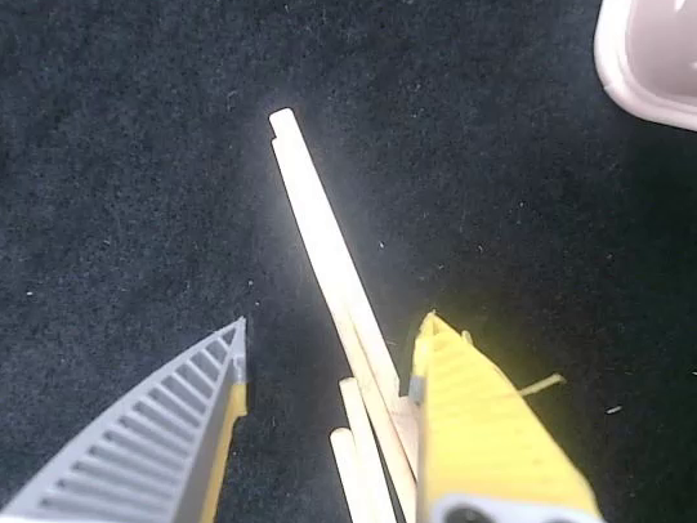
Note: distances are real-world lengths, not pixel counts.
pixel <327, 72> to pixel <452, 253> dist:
5.8 centimeters.
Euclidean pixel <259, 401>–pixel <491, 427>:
7.7 centimeters.
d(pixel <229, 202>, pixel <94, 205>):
3.5 centimeters.
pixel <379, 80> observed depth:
15.3 centimeters.
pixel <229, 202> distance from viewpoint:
15.2 centimeters.
